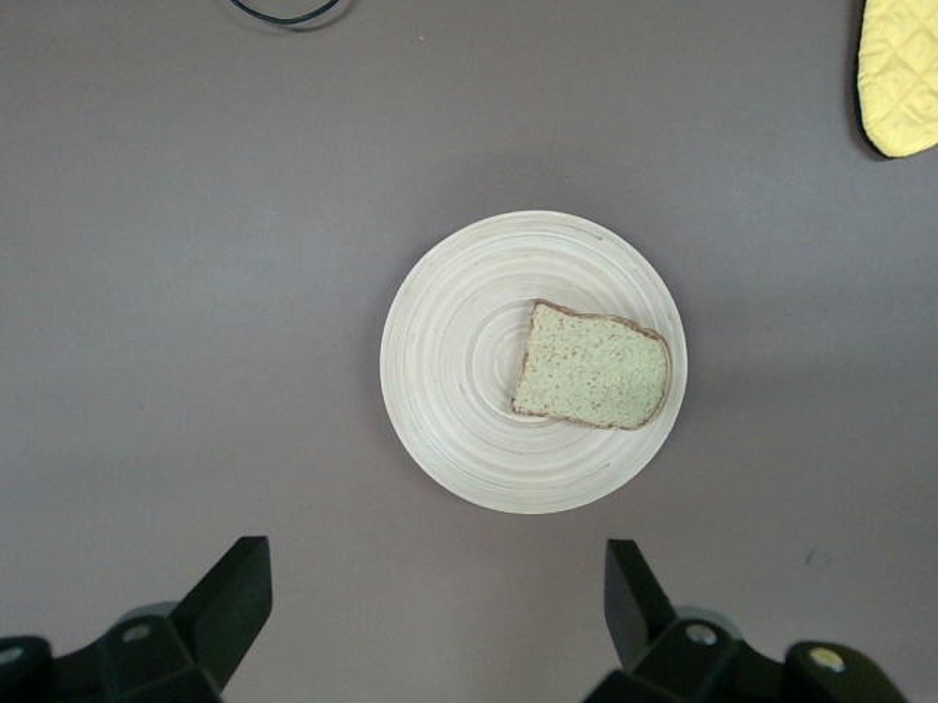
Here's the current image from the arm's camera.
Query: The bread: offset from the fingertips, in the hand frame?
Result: 5 in to the right, 1 in up and 16 in forward
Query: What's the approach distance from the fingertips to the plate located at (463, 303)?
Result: 17 in
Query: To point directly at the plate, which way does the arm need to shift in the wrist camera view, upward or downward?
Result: up
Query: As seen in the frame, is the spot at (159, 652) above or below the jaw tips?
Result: below
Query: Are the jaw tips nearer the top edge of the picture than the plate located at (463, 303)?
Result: no
